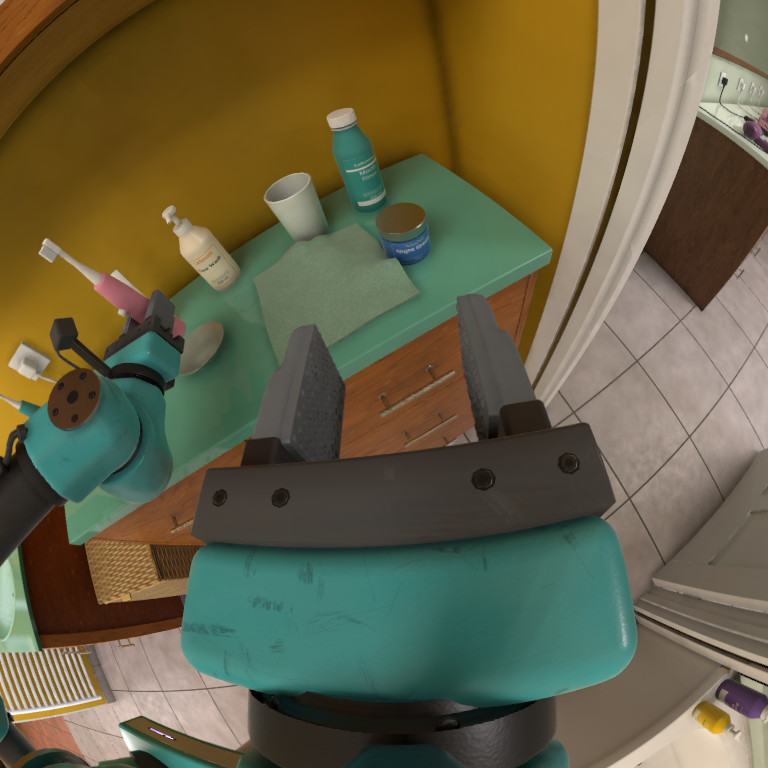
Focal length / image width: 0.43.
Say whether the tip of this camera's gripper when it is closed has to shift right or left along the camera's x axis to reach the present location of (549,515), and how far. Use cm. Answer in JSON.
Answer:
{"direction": "right", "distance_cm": 2.6}

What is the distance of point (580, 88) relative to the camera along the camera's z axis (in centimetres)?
22.6

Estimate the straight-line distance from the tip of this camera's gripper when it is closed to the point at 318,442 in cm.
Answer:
4.9

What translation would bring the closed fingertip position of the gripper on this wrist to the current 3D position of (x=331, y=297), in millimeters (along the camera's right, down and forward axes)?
(-73, -99, 291)

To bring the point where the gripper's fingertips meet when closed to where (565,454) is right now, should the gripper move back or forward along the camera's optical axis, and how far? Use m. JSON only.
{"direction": "back", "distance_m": 0.072}

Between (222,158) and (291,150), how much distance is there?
114mm

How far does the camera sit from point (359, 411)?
531 mm

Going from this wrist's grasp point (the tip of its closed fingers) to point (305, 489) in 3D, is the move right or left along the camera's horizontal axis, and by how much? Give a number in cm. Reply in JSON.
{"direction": "left", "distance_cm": 2.1}

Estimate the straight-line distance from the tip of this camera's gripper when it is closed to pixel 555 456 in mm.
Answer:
83

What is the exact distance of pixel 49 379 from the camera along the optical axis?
0.451 metres

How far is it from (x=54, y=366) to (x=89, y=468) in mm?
595

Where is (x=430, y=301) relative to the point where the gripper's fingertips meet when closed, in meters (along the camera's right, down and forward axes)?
(0.052, -0.085, 0.259)

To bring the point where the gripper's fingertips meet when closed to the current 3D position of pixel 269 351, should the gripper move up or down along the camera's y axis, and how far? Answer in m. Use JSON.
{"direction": "up", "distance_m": 0.028}

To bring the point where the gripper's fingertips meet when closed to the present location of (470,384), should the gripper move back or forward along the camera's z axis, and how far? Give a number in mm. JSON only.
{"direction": "back", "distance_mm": 18}

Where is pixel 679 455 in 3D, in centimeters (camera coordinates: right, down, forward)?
(116.4, 28.2, 91.6)

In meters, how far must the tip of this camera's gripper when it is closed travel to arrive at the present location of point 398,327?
0.260

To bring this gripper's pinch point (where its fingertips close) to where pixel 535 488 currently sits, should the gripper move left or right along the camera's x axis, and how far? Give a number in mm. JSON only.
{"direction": "right", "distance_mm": 24}

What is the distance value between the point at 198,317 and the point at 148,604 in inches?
44.29

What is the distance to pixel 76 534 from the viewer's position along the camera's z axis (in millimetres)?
382

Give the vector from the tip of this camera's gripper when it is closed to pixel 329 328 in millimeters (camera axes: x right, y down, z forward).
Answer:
(-71, -53, 270)
